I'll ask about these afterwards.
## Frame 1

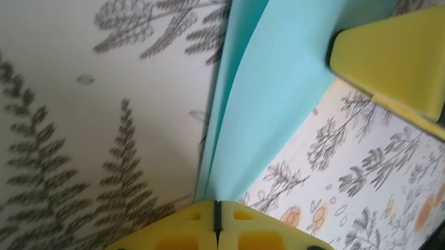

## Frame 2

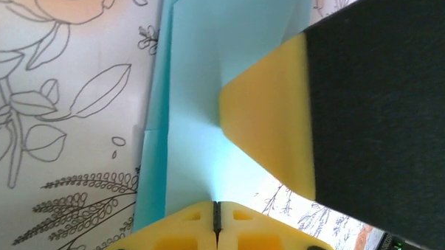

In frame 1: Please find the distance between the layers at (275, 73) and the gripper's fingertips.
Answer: 50 millimeters
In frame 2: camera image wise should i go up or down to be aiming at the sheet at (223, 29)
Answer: up
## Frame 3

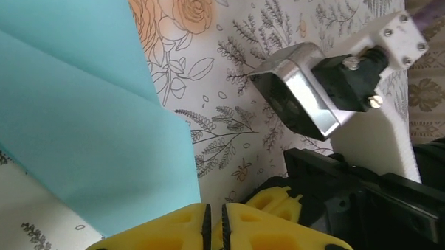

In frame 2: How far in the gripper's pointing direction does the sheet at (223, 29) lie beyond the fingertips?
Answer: 38 millimeters
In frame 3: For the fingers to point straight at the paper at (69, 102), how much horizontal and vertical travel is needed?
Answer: 49 millimeters left; 33 millimeters up
